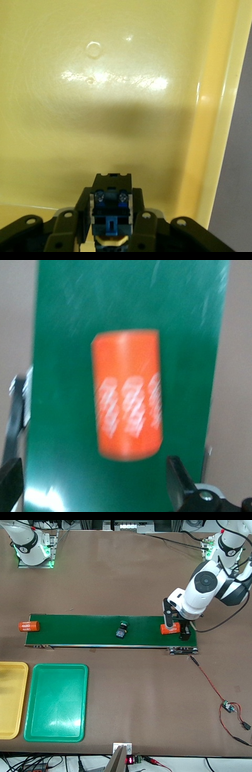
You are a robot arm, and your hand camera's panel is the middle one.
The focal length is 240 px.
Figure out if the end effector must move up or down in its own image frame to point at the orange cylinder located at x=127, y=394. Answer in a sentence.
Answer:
To point straight at the orange cylinder located at x=127, y=394, the robot's hand shifts in its camera picture up.
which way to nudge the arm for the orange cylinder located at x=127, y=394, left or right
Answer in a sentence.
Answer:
Compared with the jaws, the orange cylinder located at x=127, y=394 is off to the right.
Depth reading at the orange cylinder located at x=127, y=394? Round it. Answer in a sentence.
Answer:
Along the camera's viewing axis, the orange cylinder located at x=127, y=394 is 7 inches out.
